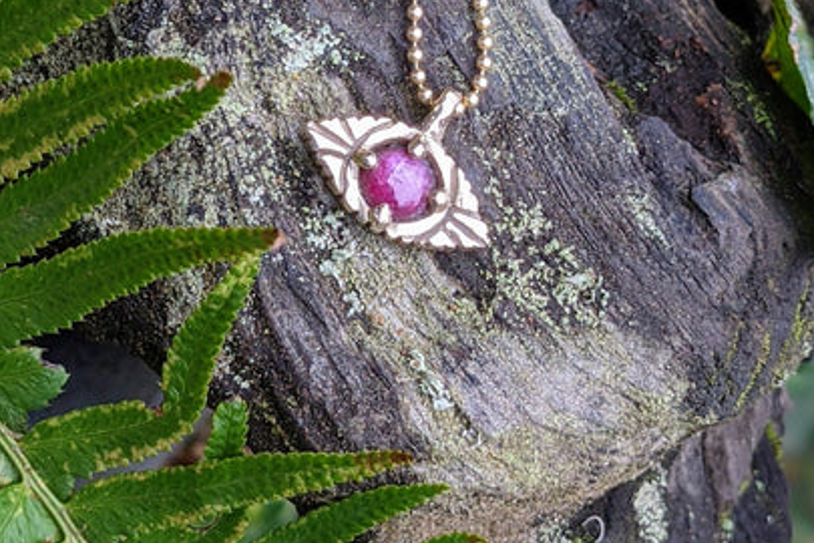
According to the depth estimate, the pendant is 23.3 cm from the camera.
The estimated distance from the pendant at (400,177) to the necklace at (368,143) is 0.6 cm.
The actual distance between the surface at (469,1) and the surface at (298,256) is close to 4.0 cm.
